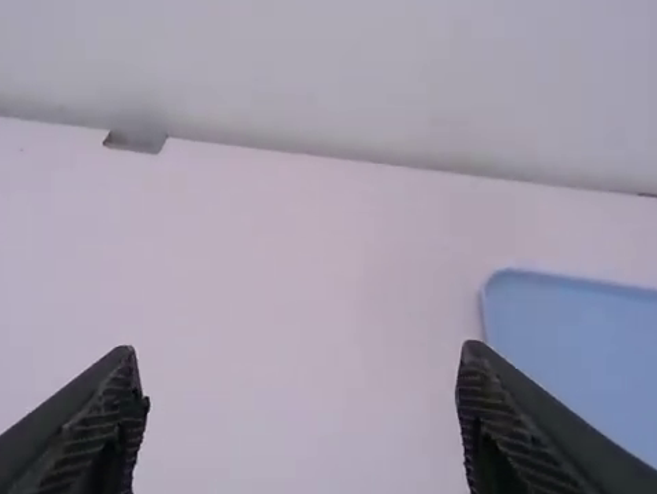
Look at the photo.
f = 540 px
What's the straight-line gap from fingertip to the blue tray near [635, 359]? That's about 17.1 inches.
